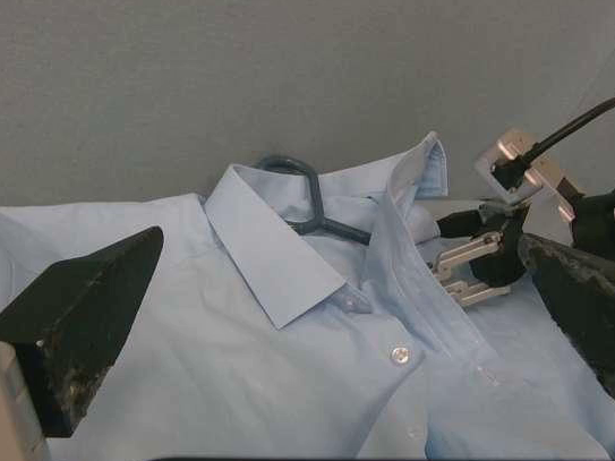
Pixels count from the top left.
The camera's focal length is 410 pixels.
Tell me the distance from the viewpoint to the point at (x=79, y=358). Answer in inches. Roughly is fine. 4 inches.
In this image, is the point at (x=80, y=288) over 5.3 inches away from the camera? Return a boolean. False
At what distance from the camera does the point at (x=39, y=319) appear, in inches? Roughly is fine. 4 inches.
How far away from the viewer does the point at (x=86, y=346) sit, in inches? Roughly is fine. 4 inches.
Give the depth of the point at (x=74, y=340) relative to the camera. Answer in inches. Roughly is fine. 4 inches.
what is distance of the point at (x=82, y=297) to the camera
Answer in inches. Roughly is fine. 4 inches.
